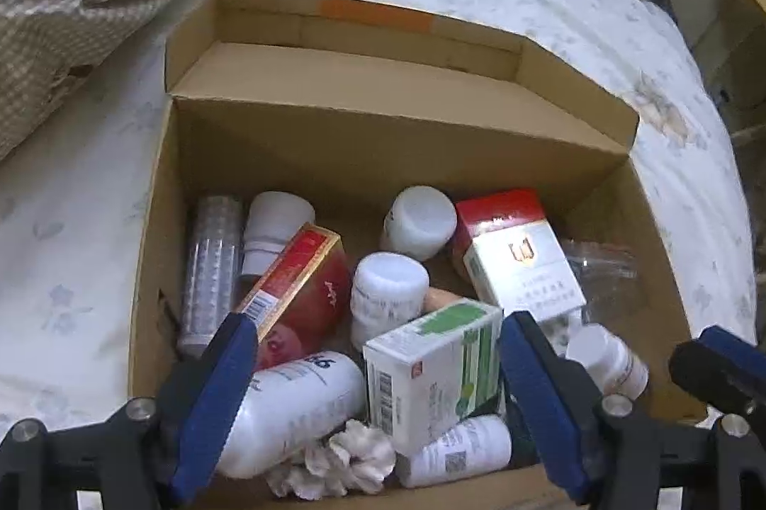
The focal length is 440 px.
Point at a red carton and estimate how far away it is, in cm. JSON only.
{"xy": [296, 304], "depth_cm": 20.0}
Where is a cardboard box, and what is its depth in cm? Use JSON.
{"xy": [430, 371], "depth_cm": 18.9}
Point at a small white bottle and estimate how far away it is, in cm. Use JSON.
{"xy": [477, 448], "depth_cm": 20.1}
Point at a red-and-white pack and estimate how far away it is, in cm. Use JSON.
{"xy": [504, 243], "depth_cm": 25.5}
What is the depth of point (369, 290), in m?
0.21
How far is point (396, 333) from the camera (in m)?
0.20
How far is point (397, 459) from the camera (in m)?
0.19
